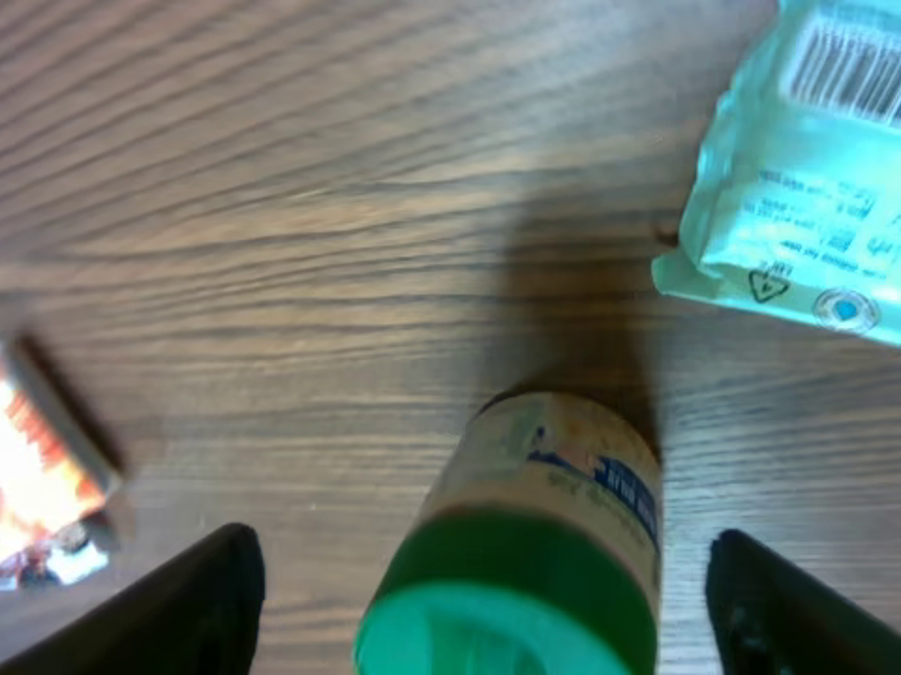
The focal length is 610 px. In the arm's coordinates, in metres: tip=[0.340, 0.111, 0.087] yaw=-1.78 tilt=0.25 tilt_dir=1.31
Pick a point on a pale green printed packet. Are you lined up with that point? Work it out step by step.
Pale green printed packet: at (890, 218)
Spot straight below the gripper: (571, 326)
Error right in the picture ≈ 0.069 m
Error up in the picture ≈ 0.042 m
Picture right, in the arm's axes = (cos(yaw), sin(yaw)) = (cos(-1.78), sin(-1.78)) = (-0.208, -0.978)
Picture up, in the arm's axes = (-sin(yaw), cos(yaw)) = (0.978, -0.208)
Move = error right × picture right + error up × picture up = 0.069 × (-0.208, -0.978) + 0.042 × (0.978, -0.208) = (0.027, -0.076) m
Goal = tip + move = (0.340, 0.111) + (0.027, -0.076) = (0.367, 0.035) m
Distance to move = √(0.027² + (-0.076)²) = 0.081 m
Lined up (within 0.02 m)? 0.081 ≥ 0.02, so no
